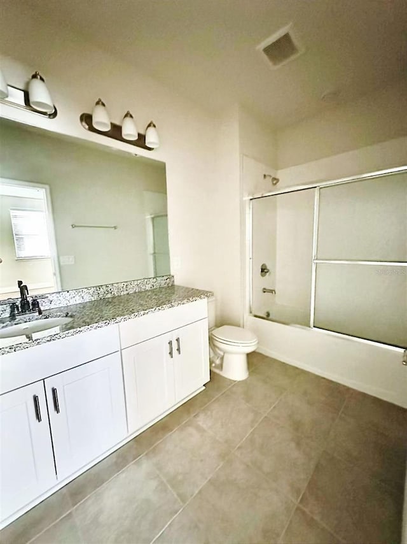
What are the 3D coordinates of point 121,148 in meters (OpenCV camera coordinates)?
(-0.65, -0.98, 1.73)

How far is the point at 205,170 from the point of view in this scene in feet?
7.77

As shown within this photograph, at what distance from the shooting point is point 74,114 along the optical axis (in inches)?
58.1

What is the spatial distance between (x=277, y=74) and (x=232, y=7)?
70cm

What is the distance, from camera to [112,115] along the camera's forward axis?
1648 mm

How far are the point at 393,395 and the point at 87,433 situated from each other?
2165 mm

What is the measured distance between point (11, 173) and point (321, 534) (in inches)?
95.2

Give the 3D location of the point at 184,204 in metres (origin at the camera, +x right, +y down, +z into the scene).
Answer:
(-0.20, -0.68, 2.19)

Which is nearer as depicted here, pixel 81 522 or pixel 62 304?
pixel 81 522

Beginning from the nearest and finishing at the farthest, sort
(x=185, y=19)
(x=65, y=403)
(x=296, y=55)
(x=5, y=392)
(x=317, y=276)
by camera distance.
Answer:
(x=5, y=392) < (x=65, y=403) < (x=185, y=19) < (x=296, y=55) < (x=317, y=276)

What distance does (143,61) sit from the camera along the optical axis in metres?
1.67

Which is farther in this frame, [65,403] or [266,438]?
[266,438]

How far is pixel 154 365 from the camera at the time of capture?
4.83ft

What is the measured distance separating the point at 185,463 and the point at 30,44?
2.61 m

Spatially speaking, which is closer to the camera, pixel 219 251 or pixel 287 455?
pixel 287 455

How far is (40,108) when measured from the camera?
1.29m

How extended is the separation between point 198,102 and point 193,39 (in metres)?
0.67

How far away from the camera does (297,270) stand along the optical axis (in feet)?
9.21

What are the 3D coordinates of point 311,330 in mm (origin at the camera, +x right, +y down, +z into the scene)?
(1040, 558, 2086)

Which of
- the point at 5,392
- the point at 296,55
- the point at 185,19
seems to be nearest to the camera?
the point at 5,392

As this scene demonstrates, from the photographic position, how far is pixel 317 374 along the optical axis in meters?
2.05

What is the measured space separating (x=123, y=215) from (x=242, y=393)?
1795mm

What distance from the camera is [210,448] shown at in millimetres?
1346
